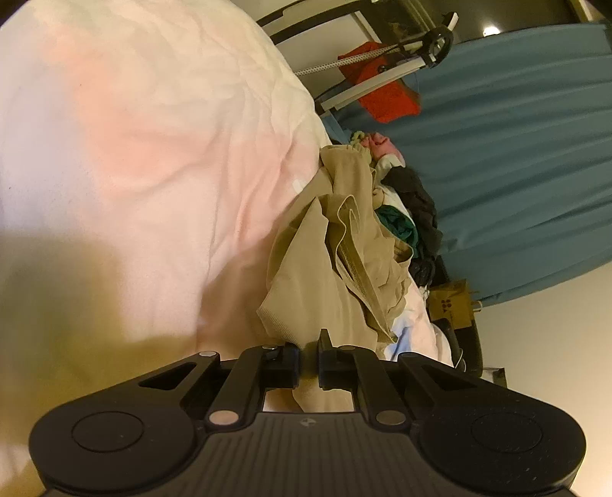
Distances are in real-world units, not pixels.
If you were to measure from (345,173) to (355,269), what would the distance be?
0.139 meters

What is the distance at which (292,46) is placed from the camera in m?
1.147

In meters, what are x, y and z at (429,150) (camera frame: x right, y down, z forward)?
(0.614, -0.617, 1.304)

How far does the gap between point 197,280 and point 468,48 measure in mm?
1449

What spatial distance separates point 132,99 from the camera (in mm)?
144

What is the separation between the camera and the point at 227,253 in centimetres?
20.2

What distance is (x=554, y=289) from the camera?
1553 mm

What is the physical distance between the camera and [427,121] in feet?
3.974

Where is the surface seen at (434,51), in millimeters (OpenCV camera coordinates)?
(390, -688, 648)

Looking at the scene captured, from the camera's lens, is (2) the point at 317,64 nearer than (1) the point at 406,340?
No

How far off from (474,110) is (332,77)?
0.723m

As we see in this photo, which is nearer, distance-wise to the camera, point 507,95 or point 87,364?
point 87,364

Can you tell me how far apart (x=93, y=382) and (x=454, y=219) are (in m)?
1.685

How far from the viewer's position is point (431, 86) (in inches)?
42.44

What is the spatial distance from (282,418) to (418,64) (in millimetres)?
972

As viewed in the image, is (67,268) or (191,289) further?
(191,289)

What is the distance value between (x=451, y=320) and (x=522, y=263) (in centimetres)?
67.8

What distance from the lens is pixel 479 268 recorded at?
66.47 inches

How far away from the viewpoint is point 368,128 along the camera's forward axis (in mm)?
1299

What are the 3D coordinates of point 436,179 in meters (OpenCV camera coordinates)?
(0.678, -0.483, 1.393)

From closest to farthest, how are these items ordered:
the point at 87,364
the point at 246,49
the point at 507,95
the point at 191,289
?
the point at 87,364
the point at 191,289
the point at 246,49
the point at 507,95

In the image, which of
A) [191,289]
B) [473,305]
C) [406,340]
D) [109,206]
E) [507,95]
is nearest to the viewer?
[109,206]

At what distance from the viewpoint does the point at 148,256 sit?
146 mm
